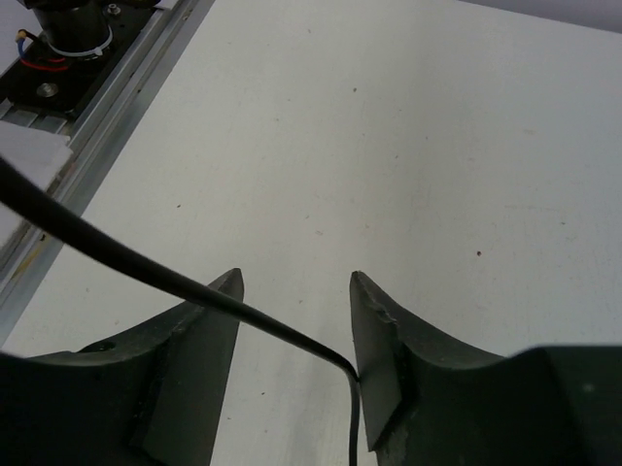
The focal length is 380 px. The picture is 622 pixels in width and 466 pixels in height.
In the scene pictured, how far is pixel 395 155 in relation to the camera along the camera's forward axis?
1.294 feet

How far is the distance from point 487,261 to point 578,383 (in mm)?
339

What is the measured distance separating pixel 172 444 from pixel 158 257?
257 mm

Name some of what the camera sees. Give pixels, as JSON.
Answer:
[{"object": "thin black cord", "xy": [126, 262]}]

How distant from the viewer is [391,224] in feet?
1.154

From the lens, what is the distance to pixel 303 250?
13.00 inches

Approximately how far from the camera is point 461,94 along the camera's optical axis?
0.454 metres

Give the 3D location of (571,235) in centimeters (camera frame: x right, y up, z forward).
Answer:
(25.2, 0.3, 36.5)

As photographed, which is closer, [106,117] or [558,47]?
[106,117]

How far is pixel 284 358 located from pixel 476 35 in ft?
1.662

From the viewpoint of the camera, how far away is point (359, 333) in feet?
0.399

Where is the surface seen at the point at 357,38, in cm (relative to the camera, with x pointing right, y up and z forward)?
(6.0, 26.1, 49.1)

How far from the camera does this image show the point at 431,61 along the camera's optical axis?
48.1 centimetres

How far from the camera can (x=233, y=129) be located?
393 millimetres

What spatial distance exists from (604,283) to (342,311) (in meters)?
0.244

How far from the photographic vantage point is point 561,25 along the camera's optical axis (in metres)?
0.554

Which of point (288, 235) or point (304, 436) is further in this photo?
point (288, 235)

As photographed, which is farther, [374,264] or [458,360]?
[374,264]
